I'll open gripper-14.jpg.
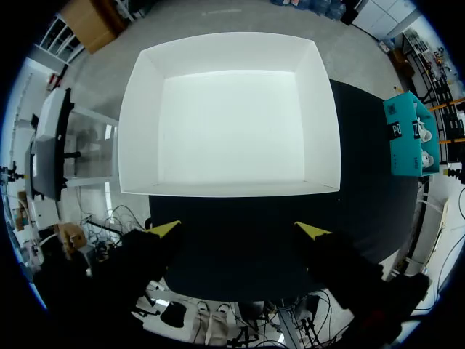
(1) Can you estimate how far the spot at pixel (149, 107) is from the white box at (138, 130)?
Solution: Looks like 74 mm.
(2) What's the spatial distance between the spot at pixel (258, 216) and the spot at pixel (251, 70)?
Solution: Approximately 375 mm.
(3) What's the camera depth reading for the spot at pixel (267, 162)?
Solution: Close to 347 mm.
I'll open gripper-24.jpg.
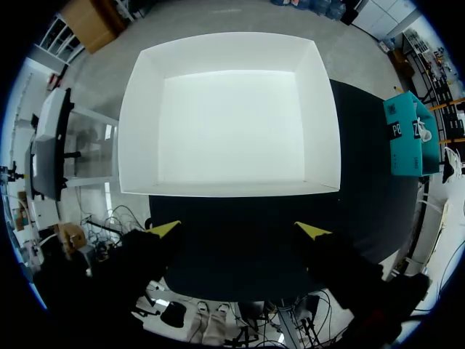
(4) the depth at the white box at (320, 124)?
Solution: 260 mm or so.
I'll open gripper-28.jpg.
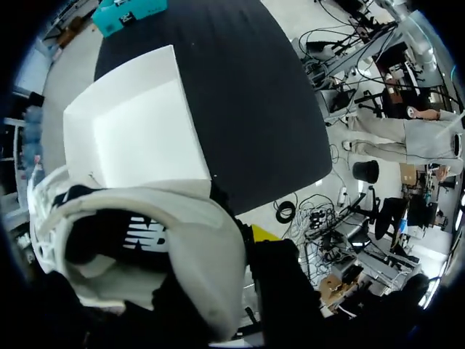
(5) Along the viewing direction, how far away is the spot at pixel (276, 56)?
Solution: About 383 mm.
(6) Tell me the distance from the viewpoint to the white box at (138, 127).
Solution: Maybe 328 mm.
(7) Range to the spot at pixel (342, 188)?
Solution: The depth is 1396 mm.
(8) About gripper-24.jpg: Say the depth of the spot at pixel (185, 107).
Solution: Somewhere near 346 mm.
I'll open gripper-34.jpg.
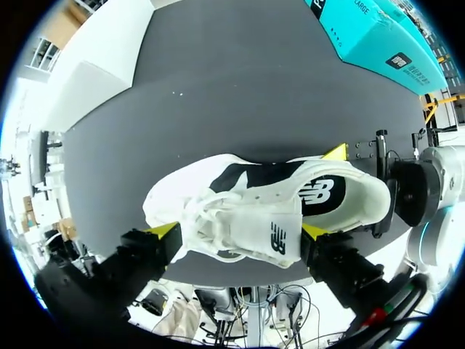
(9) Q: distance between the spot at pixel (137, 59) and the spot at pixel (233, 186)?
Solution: Around 333 mm, point to point.
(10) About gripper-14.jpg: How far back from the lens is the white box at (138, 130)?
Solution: 271 mm or so.
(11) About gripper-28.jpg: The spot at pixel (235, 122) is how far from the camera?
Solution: Approximately 379 mm.
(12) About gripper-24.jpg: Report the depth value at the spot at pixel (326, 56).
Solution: Roughly 996 mm.
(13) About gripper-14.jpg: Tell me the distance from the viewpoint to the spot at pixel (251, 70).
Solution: The camera is 340 mm from the spot at pixel (251, 70).
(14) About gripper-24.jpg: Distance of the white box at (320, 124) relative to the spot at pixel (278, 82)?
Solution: I get 170 mm.
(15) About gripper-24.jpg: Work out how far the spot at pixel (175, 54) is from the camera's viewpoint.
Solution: Looks like 266 mm.
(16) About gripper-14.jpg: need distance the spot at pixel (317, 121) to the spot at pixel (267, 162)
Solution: Roughly 147 mm in a straight line.
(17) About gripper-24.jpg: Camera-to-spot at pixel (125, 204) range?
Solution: Roughly 1156 mm.
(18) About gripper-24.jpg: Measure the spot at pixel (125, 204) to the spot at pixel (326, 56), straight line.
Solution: Just about 2437 mm.
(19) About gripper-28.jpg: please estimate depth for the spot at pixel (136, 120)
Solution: Close to 324 mm.
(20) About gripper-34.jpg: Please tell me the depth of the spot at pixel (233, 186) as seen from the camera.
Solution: Maybe 149 mm.
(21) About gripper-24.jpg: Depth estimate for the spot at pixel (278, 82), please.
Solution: Somewhere near 340 mm.
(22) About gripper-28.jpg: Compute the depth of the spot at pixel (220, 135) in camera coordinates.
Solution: Depth: 375 mm.
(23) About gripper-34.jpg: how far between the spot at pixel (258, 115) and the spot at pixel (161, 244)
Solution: approx 192 mm
